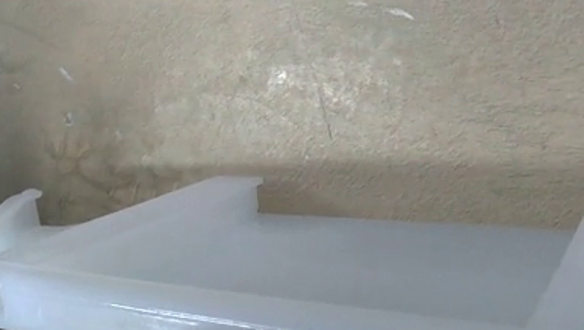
1. In terms of distance to the camera, which is greater: the spot at x=442, y=129 or the spot at x=91, y=56?
The spot at x=91, y=56.
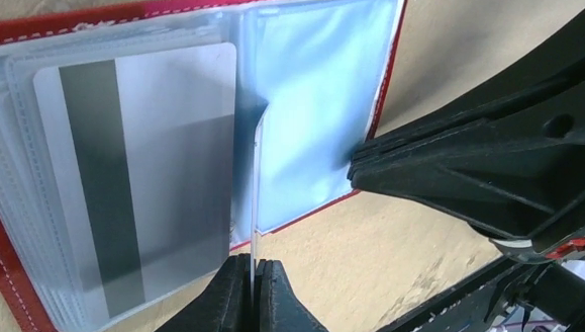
2. In terms of distance to the camera, which is greater: the spot at x=93, y=164 or the spot at x=360, y=286?
The spot at x=360, y=286.
